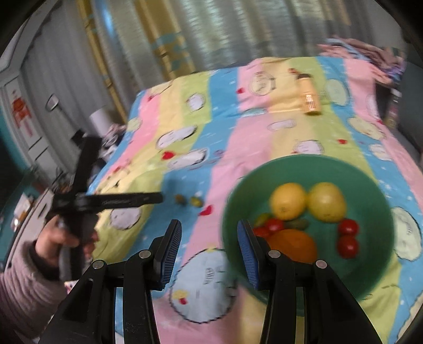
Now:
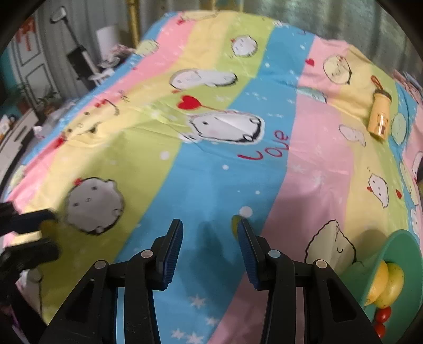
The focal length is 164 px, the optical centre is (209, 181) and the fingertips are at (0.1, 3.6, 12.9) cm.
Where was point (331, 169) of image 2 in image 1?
[248, 155]
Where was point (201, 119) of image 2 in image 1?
[174, 161]
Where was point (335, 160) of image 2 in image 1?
[256, 148]
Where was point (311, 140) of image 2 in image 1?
[242, 145]
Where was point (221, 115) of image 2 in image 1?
[184, 155]
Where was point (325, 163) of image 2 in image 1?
[246, 154]
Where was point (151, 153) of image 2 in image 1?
[151, 185]
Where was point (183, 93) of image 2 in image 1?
[164, 150]
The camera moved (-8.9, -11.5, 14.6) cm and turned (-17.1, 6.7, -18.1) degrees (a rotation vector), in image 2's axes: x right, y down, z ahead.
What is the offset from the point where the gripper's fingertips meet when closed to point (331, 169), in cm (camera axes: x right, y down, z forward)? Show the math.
Same point in image 1: (248, 155)
Lens distortion: too large to triangulate
Depth by eye ≈ 17.2 cm
Right of the camera ≈ 16.0 cm
Down from the camera ≈ -1.5 cm
From the fingertips = (right, down, depth) - fingertips = (16.0, -1.5, 17.2) - (0.1, 3.6, 12.9) = (15.9, -5.1, 4.3) cm
If I closed now, would that point be between the fingertips? no
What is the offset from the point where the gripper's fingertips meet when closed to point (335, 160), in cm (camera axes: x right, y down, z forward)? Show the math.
Same point in image 1: (256, 148)
Lens distortion: too large to triangulate
Depth by eye ≈ 19.2 cm
Right of the camera ≈ 19.0 cm
Down from the camera ≈ -3.1 cm
From the fingertips = (right, down, depth) - fingertips = (19.0, -3.1, 19.2) - (0.1, 3.6, 12.9) = (18.9, -6.7, 6.3) cm
If I closed now, would that point be between the fingertips? no
